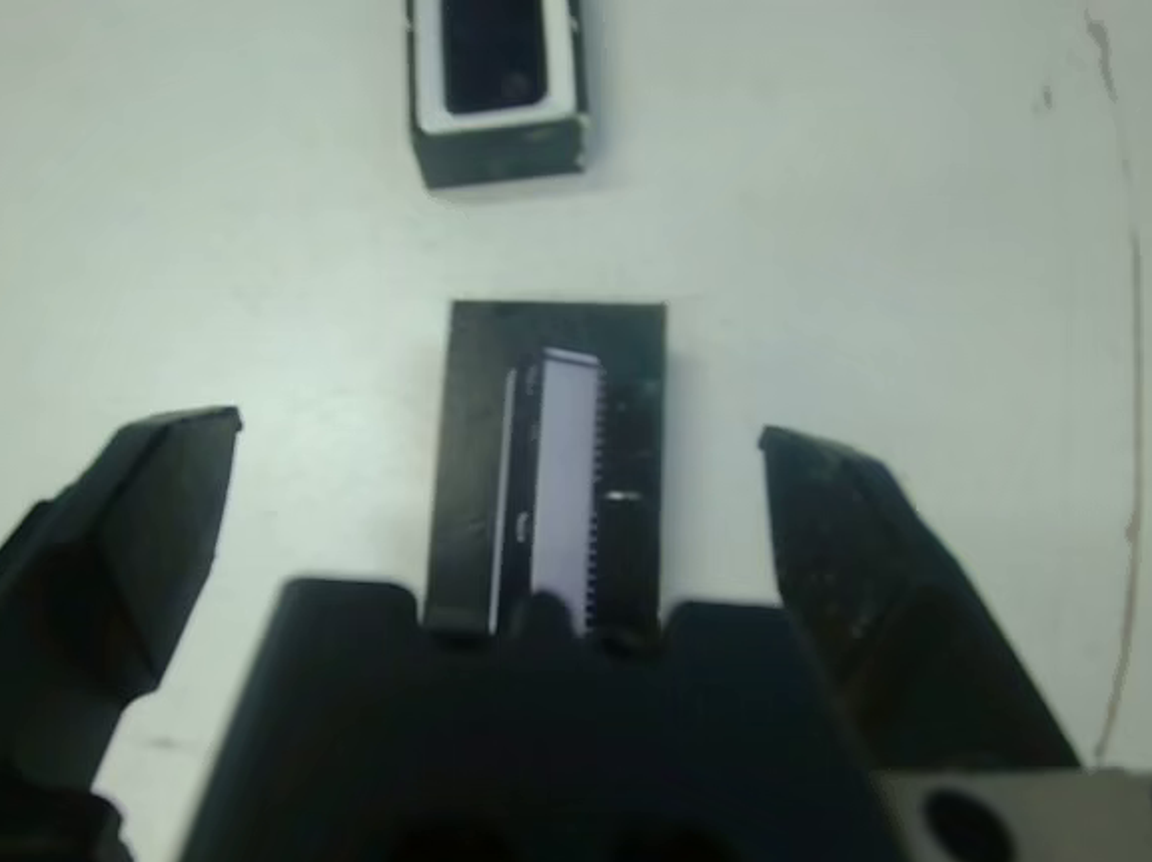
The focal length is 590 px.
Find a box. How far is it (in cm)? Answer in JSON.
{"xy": [496, 68], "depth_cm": 18.2}
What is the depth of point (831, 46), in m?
0.18
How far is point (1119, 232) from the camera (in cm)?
15.9
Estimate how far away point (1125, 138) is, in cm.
16.2
